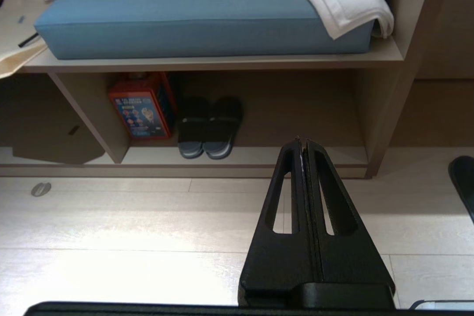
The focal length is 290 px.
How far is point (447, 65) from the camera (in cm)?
116.7
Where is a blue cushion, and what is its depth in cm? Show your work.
Position in the image: (90, 29)
Endpoints: (36, 29), (371, 29)
Span in pixels = 371 - 36 = 335 px
Physical span ≈ 69.6 cm
Distance = focal length * physical span / span in pixels = 290 * 69.6 / 335 = 60.3 cm
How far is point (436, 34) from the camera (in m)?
1.066
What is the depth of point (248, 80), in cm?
114.4
